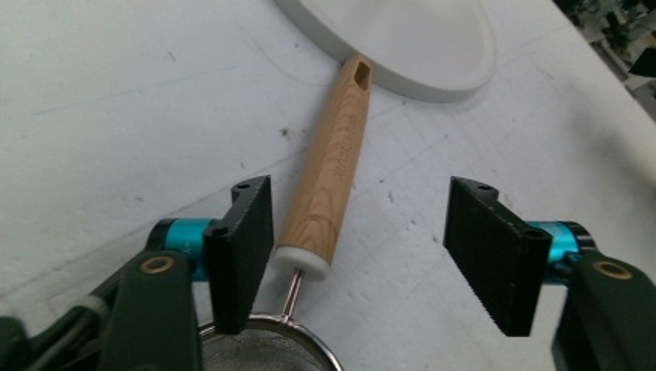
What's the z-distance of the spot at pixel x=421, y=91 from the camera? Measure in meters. Approx. 0.204 m
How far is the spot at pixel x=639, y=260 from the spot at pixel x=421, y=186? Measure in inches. Approx. 8.4 in
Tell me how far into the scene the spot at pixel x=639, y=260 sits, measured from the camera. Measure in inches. Approx. 10.1 in
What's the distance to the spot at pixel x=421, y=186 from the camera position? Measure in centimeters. Approx. 17.9 cm
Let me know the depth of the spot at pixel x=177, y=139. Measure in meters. Approx. 0.128 m
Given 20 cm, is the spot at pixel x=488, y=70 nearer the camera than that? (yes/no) No
